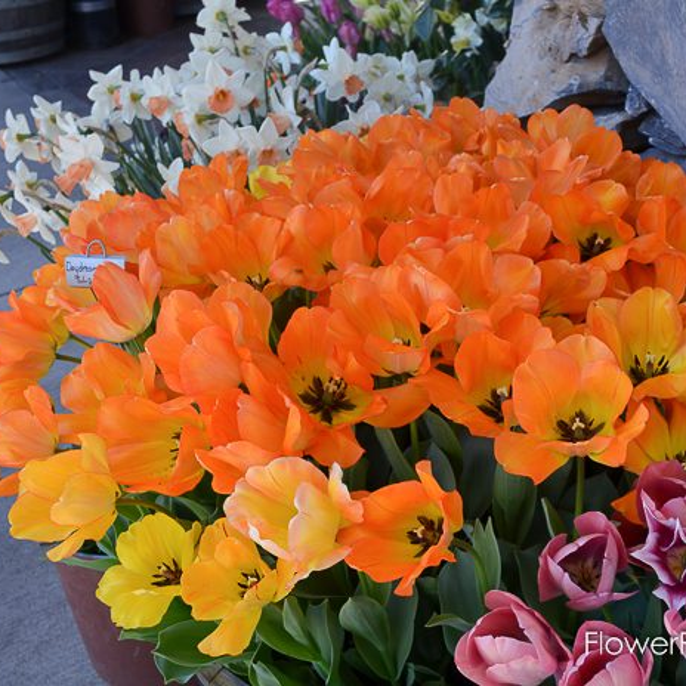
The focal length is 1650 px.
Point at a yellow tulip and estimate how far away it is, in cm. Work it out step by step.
Location: (231, 587)
Opposite edges: (228, 654), (234, 530)
Size in the image = √((234 − 228)² + (654 − 530)²) = 124 px
Actual size ≈ 8.6 cm
Distance from the camera = focal length × actual size ÷ size in the image = 1650 × 8.6 ÷ 124 = 114.4 cm
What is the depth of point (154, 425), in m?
1.214
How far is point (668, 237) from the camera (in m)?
1.364
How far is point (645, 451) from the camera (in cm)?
117.4
